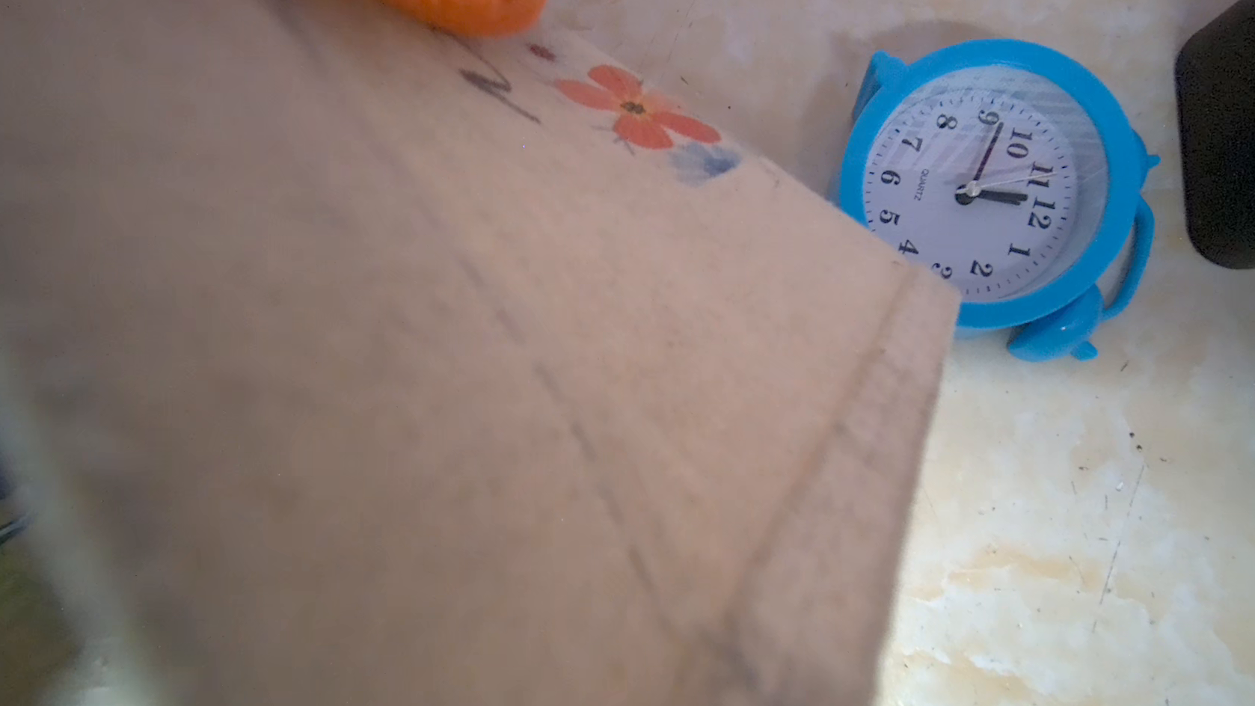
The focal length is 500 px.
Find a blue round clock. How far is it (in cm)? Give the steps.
Pixel: (997, 160)
Endpoints: (853, 131), (1150, 248)
Apparent span = sqrt((1150 - 853)**2 + (248 - 131)**2) = 319 px
Physical span ~ 13.5 cm
Depth = focal length * physical span / apparent span = 500 * 13.5 / 319 = 21.2 cm
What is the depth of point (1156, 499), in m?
0.207
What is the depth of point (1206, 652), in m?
0.202
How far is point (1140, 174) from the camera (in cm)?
18.2
